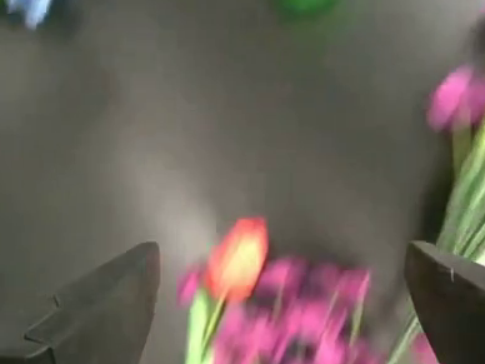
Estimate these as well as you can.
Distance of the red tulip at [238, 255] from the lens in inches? 10.9 in from the camera.
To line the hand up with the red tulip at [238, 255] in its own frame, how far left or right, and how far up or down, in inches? It's 0.9 in to the left and 3.2 in down.
